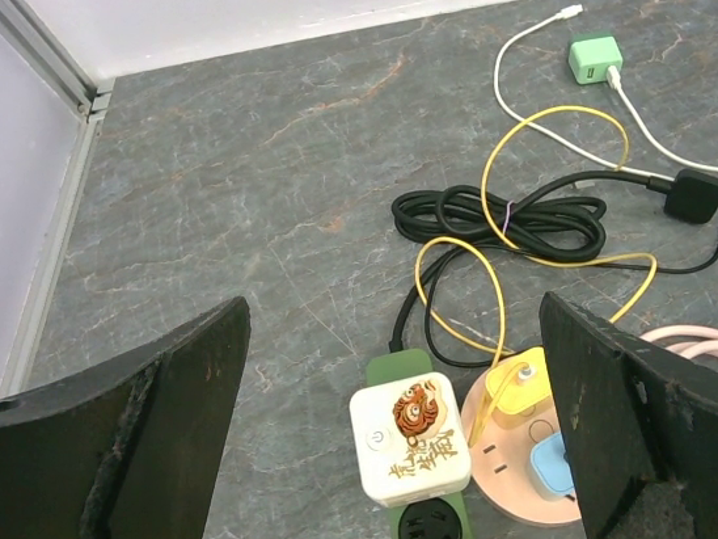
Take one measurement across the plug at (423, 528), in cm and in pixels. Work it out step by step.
Actual size ≈ 3.6 cm
Endpoints: (398, 528), (461, 528)
Size in pixels = 461 - 398 = 63 px
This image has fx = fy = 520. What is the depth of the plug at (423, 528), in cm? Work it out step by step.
Distance from the camera = focal length * actual size / size in pixels = 520 * 3.6 / 63 = 29.7 cm
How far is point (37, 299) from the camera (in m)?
0.472
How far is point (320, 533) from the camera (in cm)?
32.8
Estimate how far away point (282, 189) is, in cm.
48.1
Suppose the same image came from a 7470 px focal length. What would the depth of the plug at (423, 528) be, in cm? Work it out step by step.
Distance from the camera = focal length * actual size / size in pixels = 7470 * 3.6 / 63 = 426.9 cm
